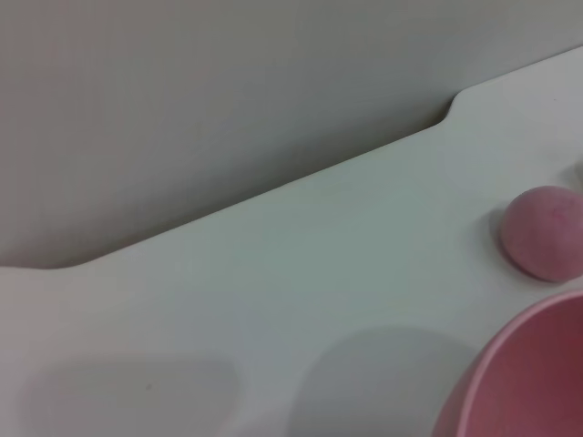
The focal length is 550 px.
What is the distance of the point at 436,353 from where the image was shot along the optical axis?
1.068ft

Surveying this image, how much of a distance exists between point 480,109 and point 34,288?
1.230ft

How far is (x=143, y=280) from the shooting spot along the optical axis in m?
0.328

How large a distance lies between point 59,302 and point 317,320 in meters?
0.146

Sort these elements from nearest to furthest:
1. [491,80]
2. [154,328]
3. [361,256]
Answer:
[154,328]
[361,256]
[491,80]

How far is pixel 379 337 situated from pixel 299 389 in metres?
0.059

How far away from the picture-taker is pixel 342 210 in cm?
38.5

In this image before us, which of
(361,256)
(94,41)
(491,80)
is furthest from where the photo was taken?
(491,80)

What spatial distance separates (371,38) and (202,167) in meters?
0.140

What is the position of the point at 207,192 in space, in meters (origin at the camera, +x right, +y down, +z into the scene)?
(-0.054, -0.020, 0.387)

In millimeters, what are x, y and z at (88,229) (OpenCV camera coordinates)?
(-122, 6, 346)

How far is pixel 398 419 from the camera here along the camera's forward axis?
29.7cm

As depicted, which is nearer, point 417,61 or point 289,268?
point 289,268

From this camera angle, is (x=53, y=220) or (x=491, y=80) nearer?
(x=53, y=220)

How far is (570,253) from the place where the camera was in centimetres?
34.9

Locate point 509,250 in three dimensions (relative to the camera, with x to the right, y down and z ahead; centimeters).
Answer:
(15.0, 2.0, 37.4)

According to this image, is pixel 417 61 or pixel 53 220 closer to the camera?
pixel 53 220

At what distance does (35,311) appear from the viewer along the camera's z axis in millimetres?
306

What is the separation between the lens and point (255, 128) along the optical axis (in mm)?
367

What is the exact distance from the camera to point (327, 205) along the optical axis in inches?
15.22

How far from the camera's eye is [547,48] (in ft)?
1.749

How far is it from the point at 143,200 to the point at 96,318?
0.270ft

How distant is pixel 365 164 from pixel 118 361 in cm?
22.6
